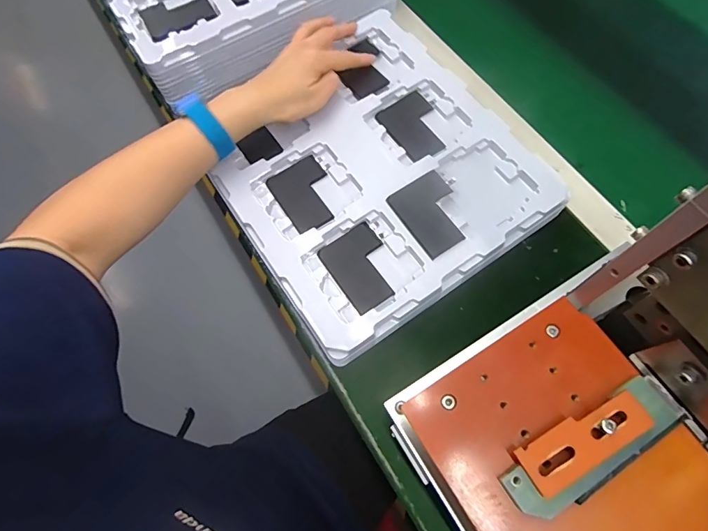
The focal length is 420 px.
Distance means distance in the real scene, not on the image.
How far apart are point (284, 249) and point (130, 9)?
1.142 feet

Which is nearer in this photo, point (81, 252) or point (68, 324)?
point (68, 324)

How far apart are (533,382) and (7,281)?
1.117 feet

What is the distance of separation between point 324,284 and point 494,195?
0.621ft

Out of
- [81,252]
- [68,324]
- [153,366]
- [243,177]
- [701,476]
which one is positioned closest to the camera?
[701,476]

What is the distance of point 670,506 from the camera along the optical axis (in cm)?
22.6

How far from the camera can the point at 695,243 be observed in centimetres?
17.8

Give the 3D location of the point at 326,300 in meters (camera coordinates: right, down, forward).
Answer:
(-0.024, 0.032, 0.375)

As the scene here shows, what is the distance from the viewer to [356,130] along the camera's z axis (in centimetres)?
44.2

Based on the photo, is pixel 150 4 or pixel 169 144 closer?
pixel 169 144

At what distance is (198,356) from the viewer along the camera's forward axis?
890 mm

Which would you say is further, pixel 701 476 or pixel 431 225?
pixel 431 225

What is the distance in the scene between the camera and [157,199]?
378 millimetres

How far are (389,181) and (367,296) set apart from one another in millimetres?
120

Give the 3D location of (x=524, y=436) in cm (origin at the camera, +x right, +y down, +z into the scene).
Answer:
(10.5, 10.5, 25.0)

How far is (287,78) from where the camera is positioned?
1.342 feet

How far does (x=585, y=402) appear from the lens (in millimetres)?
252

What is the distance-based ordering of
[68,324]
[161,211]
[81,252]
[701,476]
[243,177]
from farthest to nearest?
[243,177] → [161,211] → [81,252] → [68,324] → [701,476]

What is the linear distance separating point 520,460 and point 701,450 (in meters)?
0.11

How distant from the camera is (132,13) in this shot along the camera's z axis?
1.593 feet

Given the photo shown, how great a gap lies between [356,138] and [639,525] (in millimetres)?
385

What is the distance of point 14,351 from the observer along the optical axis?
9.21 inches

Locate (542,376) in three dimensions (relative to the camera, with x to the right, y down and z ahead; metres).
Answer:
(0.123, 0.072, 0.263)
